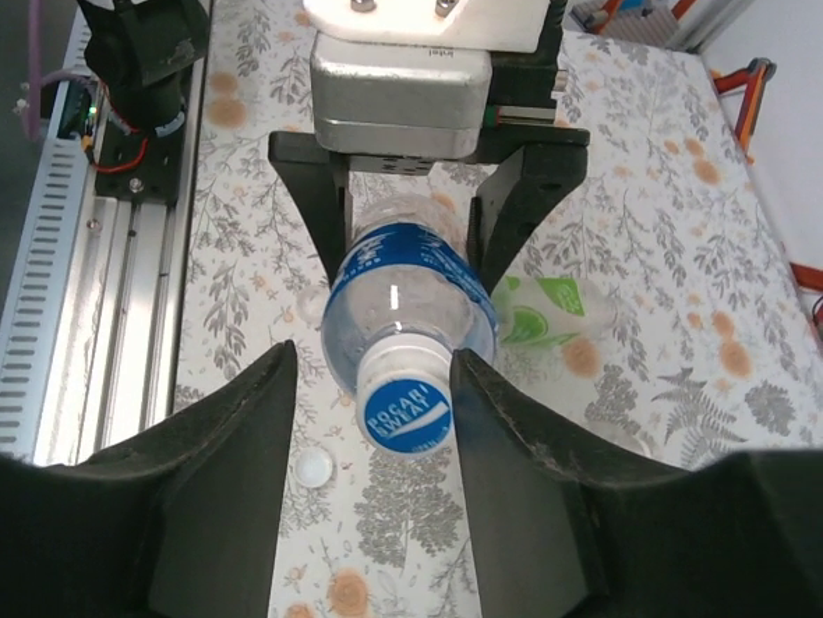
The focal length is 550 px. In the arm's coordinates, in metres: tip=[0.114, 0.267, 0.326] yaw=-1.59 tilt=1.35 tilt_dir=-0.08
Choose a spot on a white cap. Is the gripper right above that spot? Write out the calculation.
White cap: at (402, 388)
Going straight down, the gripper lands at: (369, 363)
Offset right in the picture ~ 0.008 m
Offset up in the picture ~ -0.008 m
Picture right, in the arm's axes = (cos(yaw), sin(yaw)) = (cos(-1.59), sin(-1.59)) = (-0.019, -1.000)
Picture up, in the arm's axes = (-sin(yaw), cos(yaw)) = (1.000, -0.019)
Move = offset right * picture right + offset up * picture up = 0.008 * (-0.019, -1.000) + (-0.008) * (1.000, -0.019) = (-0.008, -0.008) m
Goal = tip + move = (0.114, 0.267) + (-0.008, -0.008) = (0.106, 0.259) m
Distance to move = sqrt((-0.008)**2 + (-0.008)**2) = 0.011 m
Lined up (within 0.02 m)? 0.011 < 0.02, so yes
